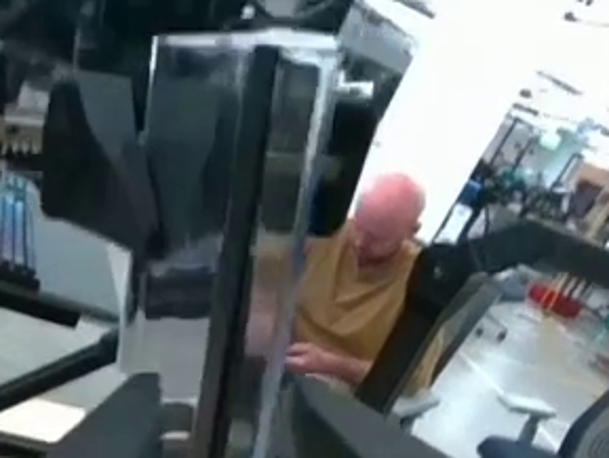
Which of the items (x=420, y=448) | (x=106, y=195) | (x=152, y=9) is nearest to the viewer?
(x=420, y=448)

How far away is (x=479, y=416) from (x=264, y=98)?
402.5 centimetres

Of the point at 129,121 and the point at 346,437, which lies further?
the point at 129,121

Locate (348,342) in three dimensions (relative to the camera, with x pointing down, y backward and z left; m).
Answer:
(0.324, -1.970, -0.117)

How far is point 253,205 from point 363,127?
187 mm

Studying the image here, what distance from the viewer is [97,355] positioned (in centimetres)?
63.4

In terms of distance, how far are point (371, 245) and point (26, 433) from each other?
1355 millimetres

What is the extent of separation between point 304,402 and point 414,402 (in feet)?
6.500

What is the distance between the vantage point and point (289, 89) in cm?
11.2

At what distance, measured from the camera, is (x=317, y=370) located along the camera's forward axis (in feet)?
6.389

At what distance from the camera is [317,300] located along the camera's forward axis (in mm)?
2039

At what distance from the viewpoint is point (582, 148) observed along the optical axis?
15.925 ft

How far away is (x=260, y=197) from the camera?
112 millimetres

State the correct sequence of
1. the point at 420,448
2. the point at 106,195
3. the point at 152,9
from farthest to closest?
the point at 152,9
the point at 106,195
the point at 420,448

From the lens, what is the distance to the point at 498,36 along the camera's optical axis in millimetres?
4095

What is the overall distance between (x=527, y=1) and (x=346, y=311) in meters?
2.714

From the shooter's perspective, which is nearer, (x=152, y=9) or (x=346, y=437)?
(x=346, y=437)

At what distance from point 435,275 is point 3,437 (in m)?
0.497

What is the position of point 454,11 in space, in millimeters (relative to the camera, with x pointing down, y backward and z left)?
(-1182, -4081, -787)

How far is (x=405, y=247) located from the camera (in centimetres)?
199.1

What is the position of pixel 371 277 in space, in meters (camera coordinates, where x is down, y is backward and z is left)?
(0.140, -1.996, -0.180)

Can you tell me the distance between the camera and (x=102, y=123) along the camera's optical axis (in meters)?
0.231
